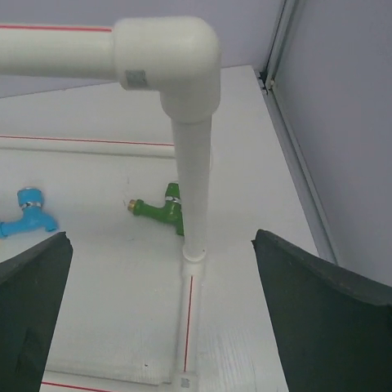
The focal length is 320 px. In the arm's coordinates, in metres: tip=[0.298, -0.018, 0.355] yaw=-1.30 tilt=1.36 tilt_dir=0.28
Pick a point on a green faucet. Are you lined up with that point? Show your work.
Green faucet: at (159, 209)
Where the gripper would land if lowered straight down: (178, 324)
Error right in the picture ~ -0.025 m
Error up in the picture ~ 0.171 m
Picture right, in the arm's axes = (cos(yaw), sin(yaw)) = (cos(-1.30), sin(-1.30)) = (0.267, -0.964)
Picture up, in the arm's axes = (-sin(yaw), cos(yaw)) = (0.964, 0.267)
Move = error right * picture right + error up * picture up = -0.025 * (0.267, -0.964) + 0.171 * (0.964, 0.267) = (0.158, 0.070) m
Goal = tip + move = (0.298, -0.018) + (0.158, 0.070) = (0.456, 0.052) m
Distance to move = sqrt(0.158**2 + 0.070**2) = 0.173 m
Lined up (within 0.02 m)? 0.173 >= 0.02, so no
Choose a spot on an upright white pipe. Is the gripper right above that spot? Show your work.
Upright white pipe: at (194, 163)
Where the gripper would land if lowered straight down: (178, 324)
Error right in the picture ~ 0.019 m
Error up in the picture ~ 0.073 m
Picture right, in the arm's axes = (cos(yaw), sin(yaw)) = (cos(-1.30), sin(-1.30)) = (0.267, -0.964)
Picture up, in the arm's axes = (-sin(yaw), cos(yaw)) = (0.964, 0.267)
Move = error right * picture right + error up * picture up = 0.019 * (0.267, -0.964) + 0.073 * (0.964, 0.267) = (0.075, 0.001) m
Goal = tip + move = (0.298, -0.018) + (0.075, 0.001) = (0.373, -0.017) m
Distance to move = sqrt(0.075**2 + 0.001**2) = 0.075 m
Lined up (within 0.02 m)? 0.075 >= 0.02, so no
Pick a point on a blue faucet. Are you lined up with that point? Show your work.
Blue faucet: at (26, 219)
Where the gripper would land if lowered straight down: (178, 324)
Error right in the picture ~ -0.242 m
Error up in the picture ~ 0.159 m
Picture right, in the arm's axes = (cos(yaw), sin(yaw)) = (cos(-1.30), sin(-1.30)) = (0.267, -0.964)
Picture up, in the arm's axes = (-sin(yaw), cos(yaw)) = (0.964, 0.267)
Move = error right * picture right + error up * picture up = -0.242 * (0.267, -0.964) + 0.159 * (0.964, 0.267) = (0.089, 0.276) m
Goal = tip + move = (0.298, -0.018) + (0.089, 0.276) = (0.387, 0.258) m
Distance to move = sqrt(0.089**2 + 0.276**2) = 0.290 m
Lined up (within 0.02 m)? 0.290 >= 0.02, so no
